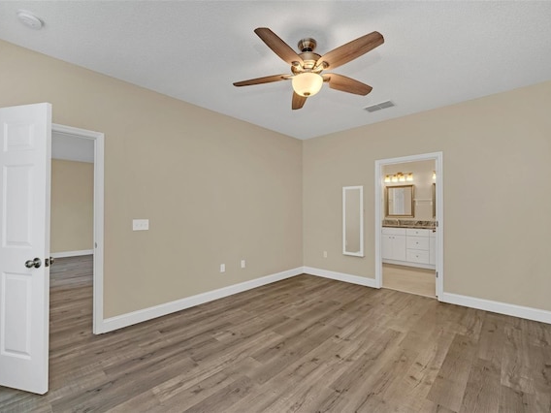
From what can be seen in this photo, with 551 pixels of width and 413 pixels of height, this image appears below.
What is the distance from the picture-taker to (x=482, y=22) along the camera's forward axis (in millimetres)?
2059

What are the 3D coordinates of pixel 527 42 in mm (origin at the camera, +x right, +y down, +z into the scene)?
(2310, -1505, 2286)

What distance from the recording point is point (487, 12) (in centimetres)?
195

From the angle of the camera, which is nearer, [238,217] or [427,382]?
[427,382]

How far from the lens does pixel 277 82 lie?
311cm

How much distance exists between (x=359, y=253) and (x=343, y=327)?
194 centimetres

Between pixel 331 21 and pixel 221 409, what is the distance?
306 centimetres

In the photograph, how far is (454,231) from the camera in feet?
12.1

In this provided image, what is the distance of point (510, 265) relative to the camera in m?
3.28

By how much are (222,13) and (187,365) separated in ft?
9.84

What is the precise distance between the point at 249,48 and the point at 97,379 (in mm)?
3202

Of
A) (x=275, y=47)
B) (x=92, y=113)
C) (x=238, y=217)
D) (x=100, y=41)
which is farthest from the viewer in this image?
(x=238, y=217)

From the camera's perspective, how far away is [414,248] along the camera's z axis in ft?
19.2

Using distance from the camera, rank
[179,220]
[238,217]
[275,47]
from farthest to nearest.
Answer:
[238,217], [179,220], [275,47]

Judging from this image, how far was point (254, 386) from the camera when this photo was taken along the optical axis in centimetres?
203

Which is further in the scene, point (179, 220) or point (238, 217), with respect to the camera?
point (238, 217)

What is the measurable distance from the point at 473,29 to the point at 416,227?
465cm

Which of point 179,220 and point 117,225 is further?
point 179,220

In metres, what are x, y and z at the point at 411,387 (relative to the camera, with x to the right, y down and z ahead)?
(1.08, 1.43, 1.99)

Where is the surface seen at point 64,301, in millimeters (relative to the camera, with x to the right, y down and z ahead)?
(-3174, 1443, 3911)

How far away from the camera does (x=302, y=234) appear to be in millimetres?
5641

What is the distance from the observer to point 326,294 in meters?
4.19

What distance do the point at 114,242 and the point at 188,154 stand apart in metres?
1.51
